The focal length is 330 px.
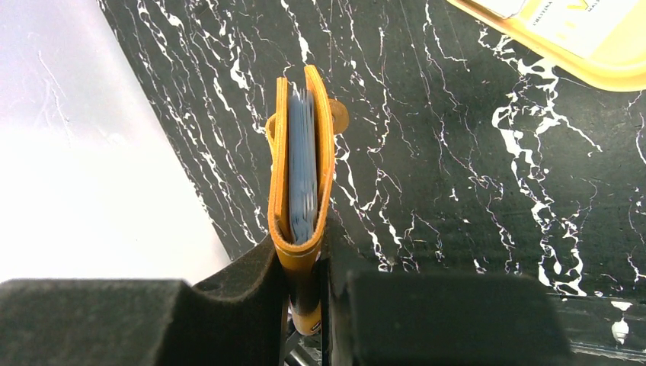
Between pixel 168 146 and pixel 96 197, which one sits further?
pixel 168 146

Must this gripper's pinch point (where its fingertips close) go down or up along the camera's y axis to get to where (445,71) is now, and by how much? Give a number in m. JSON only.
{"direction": "up", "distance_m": 0.130}

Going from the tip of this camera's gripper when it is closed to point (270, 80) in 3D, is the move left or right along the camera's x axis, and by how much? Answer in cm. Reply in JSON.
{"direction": "left", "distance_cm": 6.4}

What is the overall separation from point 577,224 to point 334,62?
0.30 metres

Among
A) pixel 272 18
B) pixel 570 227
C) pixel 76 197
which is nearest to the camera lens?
pixel 570 227

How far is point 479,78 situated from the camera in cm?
30.7

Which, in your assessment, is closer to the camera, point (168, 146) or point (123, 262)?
point (123, 262)

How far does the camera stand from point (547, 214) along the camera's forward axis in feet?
1.07

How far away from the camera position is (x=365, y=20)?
342 millimetres

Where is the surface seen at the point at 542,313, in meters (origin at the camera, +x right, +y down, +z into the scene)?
(0.021, 0.012, 0.031)

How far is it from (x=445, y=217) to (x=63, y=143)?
61.6 cm

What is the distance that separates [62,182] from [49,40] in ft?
0.80

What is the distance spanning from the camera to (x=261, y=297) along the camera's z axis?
0.211 feet

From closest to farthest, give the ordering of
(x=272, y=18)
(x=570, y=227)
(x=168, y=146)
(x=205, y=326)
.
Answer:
1. (x=205, y=326)
2. (x=570, y=227)
3. (x=272, y=18)
4. (x=168, y=146)

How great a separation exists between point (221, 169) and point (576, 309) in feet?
1.77

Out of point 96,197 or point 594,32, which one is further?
point 96,197

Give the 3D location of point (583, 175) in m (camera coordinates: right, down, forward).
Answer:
(0.235, -0.010, 0.295)

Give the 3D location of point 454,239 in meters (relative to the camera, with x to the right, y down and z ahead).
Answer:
(0.157, 0.064, 0.395)

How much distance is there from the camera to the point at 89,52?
1.960ft

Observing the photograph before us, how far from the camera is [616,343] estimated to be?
0.34 m

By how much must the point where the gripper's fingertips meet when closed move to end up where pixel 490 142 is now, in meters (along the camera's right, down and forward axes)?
(0.174, -0.061, 0.176)

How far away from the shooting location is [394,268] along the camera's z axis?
1.528 feet

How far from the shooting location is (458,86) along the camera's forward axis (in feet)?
1.05

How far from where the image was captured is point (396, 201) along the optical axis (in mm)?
417

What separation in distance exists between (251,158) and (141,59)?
0.917ft

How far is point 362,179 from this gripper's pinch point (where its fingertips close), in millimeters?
289

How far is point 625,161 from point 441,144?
152 mm
